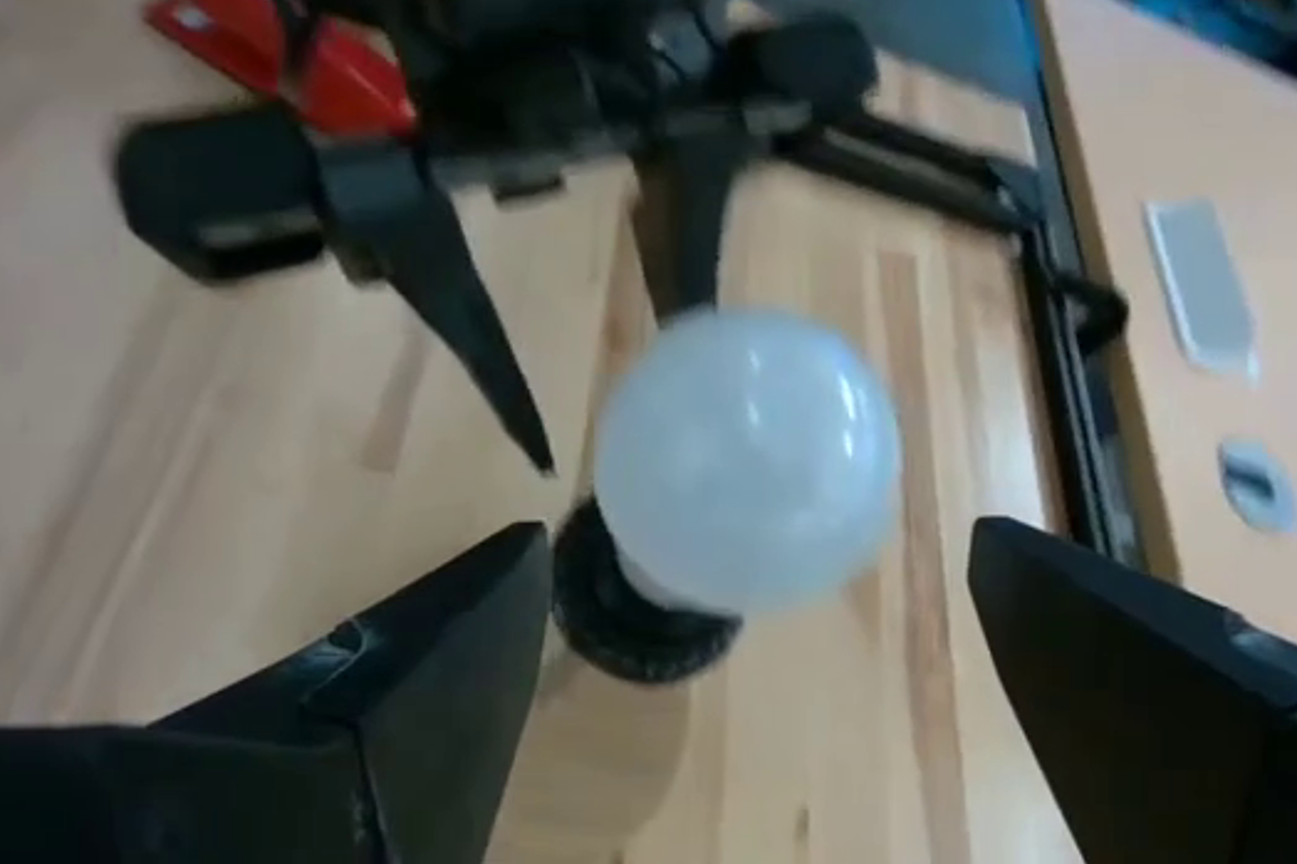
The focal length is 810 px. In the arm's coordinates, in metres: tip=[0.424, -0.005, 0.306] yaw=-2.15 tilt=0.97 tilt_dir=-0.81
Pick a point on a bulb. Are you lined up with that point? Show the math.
Bulb: at (741, 461)
Where the gripper would land if lowered straight down: (519, 815)
Offset right in the image ~ -0.001 m
Offset up in the image ~ 0.023 m
Image right, in the arm's axes = (cos(yaw), sin(yaw)) = (cos(-2.15), sin(-2.15)) = (-0.547, -0.837)
Image up, in the arm's axes = (-sin(yaw), cos(yaw)) = (0.837, -0.547)
Move = offset right * image right + offset up * image up = -0.001 * (-0.547, -0.837) + 0.023 * (0.837, -0.547) = (0.020, -0.012) m
Target = tip + move = (0.424, -0.005) + (0.020, -0.012) = (0.444, -0.017) m
Length of the move = sqrt(0.020**2 + (-0.012)**2) = 0.023 m
Lined up (within 0.02 m)? 0.023 >= 0.02, so no
